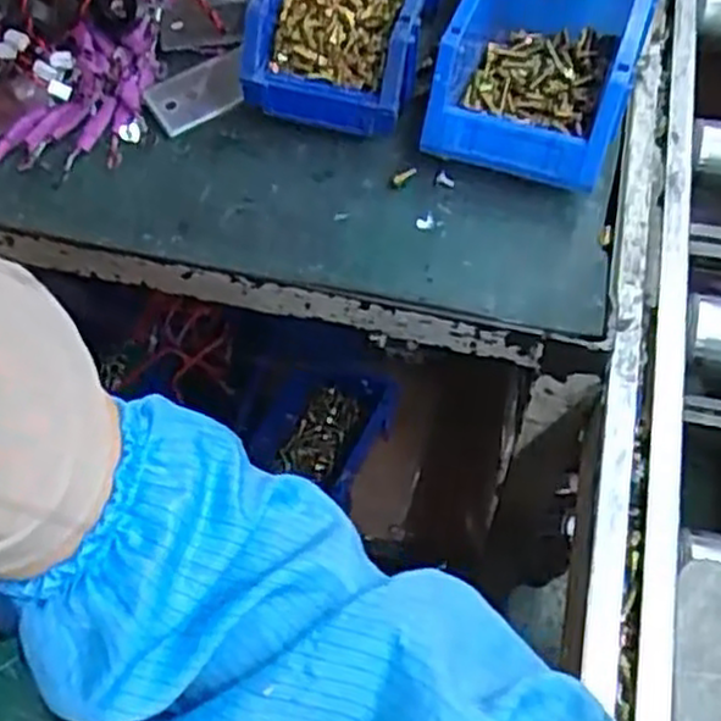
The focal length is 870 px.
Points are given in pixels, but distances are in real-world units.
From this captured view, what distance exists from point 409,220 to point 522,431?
159 millimetres

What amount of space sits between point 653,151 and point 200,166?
0.304m

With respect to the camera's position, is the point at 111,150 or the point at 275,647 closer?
the point at 275,647

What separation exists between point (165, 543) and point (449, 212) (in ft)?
0.975

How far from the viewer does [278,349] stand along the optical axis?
2.925ft

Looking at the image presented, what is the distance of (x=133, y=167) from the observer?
21.22 inches

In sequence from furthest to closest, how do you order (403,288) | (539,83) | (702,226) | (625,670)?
(702,226)
(539,83)
(403,288)
(625,670)

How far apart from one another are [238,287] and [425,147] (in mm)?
141

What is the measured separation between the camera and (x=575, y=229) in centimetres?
51.5

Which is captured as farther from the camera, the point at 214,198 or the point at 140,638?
the point at 214,198

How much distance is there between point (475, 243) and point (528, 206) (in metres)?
0.042

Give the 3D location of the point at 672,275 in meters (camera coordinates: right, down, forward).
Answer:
(0.190, -0.053, 0.527)

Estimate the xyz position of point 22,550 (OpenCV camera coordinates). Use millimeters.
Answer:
(-102, 57, 266)

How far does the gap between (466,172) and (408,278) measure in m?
0.082

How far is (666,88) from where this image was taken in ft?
2.069

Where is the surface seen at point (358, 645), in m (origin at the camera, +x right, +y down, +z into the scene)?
(-0.001, 0.095, 0.300)

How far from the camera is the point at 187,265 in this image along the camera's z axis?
0.501m

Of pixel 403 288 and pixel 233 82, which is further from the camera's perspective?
pixel 233 82

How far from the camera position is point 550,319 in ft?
1.560

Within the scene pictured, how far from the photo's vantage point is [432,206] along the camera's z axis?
0.518 metres

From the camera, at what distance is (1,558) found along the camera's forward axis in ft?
0.871

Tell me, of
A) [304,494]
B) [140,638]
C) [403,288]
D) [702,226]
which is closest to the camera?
[140,638]

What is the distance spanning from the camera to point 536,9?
56.9 cm
